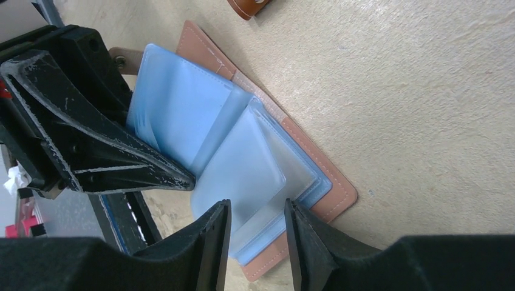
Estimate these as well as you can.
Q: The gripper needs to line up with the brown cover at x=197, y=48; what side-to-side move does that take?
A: Approximately 1.7in left.
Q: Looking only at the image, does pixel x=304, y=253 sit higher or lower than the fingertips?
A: In the image, pixel x=304, y=253 appears lower than the fingertips.
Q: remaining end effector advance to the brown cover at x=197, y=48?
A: Roughly 4.2in ahead of the tips.
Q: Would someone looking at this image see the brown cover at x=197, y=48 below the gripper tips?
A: No.
